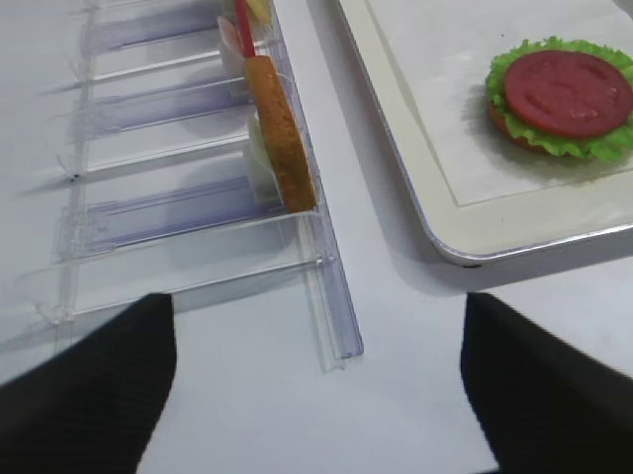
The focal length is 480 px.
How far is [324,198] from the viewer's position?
0.340 metres

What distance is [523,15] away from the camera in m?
0.425

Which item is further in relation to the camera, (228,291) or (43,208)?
(43,208)

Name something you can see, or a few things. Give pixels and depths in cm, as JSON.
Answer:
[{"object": "leaf", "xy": [497, 77], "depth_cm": 35.7}]

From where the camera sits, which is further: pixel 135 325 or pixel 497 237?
pixel 497 237

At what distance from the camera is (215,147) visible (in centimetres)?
37.5

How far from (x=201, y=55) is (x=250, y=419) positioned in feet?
1.033

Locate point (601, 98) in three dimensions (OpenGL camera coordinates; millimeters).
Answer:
(191, 78, -328)

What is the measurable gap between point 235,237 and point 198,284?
0.132ft

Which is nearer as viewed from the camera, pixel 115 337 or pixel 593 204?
pixel 115 337

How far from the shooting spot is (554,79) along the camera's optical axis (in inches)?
13.42

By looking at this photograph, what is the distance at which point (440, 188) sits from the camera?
33.4 centimetres

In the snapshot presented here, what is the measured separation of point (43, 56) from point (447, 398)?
1.489 ft

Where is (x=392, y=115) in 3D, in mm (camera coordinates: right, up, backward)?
(58, 77, -375)

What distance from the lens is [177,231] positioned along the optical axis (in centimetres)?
33.4

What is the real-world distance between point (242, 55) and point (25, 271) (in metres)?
0.211

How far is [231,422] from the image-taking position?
0.864ft

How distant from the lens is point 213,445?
0.846 feet
